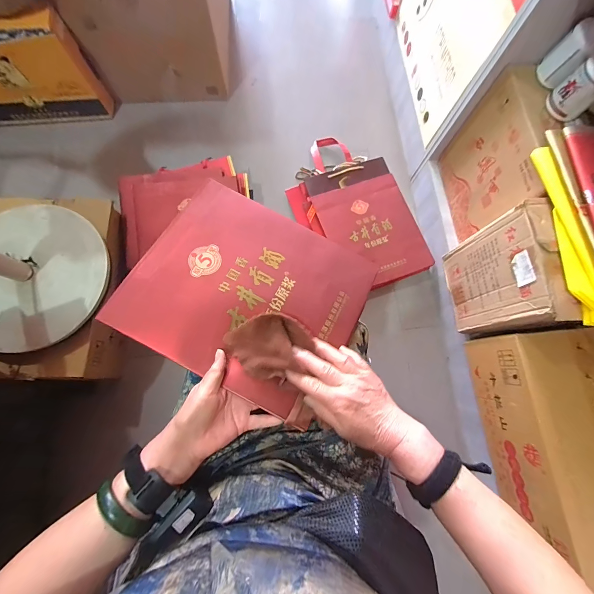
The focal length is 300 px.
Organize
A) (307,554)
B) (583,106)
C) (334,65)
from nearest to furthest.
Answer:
(307,554)
(583,106)
(334,65)

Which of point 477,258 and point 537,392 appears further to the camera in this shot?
point 477,258

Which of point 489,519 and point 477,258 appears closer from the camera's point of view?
point 489,519

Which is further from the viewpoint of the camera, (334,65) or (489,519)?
(334,65)

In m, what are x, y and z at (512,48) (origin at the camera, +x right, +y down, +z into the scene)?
(0.412, -0.475, 0.566)

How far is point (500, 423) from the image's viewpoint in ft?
2.072

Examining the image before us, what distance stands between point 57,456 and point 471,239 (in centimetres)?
106.2

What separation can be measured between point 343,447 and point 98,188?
3.235 feet

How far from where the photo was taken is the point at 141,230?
2.476ft

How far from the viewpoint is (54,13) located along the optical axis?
70.0 centimetres

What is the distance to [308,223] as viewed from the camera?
2.913 feet

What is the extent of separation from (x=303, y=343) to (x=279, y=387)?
0.067 meters

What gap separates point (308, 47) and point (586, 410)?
1.355m

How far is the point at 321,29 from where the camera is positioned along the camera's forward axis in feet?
3.664

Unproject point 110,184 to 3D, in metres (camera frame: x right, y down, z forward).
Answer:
(-0.572, -0.346, 0.907)

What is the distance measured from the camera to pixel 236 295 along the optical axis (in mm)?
420

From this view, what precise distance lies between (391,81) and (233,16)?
62.5cm

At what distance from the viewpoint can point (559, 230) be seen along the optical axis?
1.669 ft

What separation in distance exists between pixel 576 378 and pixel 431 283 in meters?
0.419

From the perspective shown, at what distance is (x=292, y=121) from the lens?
104.0cm

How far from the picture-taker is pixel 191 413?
0.350 m

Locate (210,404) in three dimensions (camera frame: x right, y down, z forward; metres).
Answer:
(-0.106, 0.132, 0.362)

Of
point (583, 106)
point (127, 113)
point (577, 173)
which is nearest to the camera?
point (577, 173)
